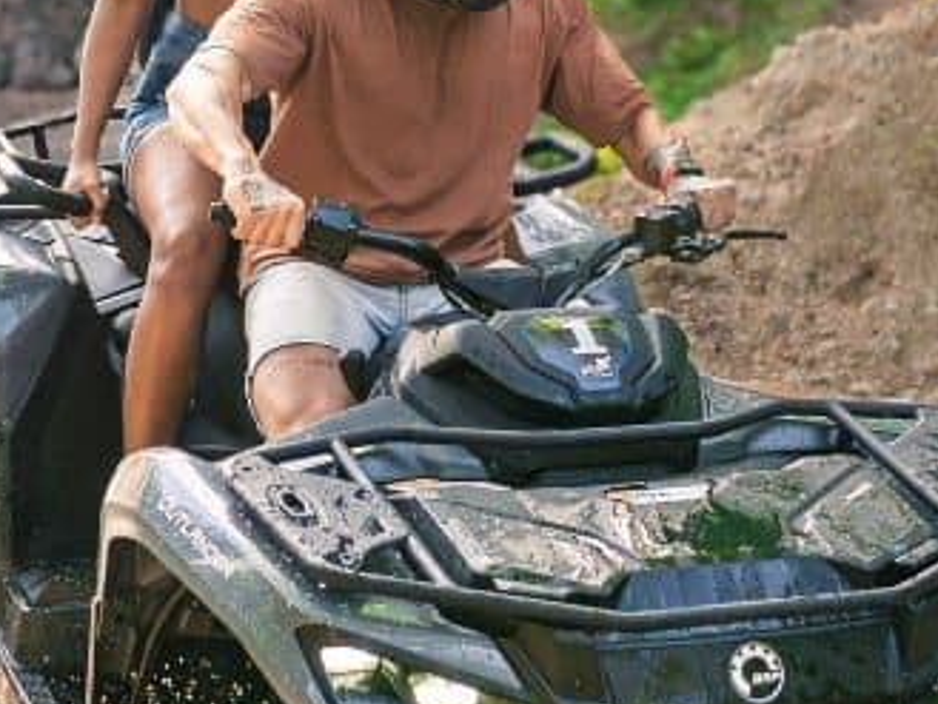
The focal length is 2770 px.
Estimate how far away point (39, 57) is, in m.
13.68
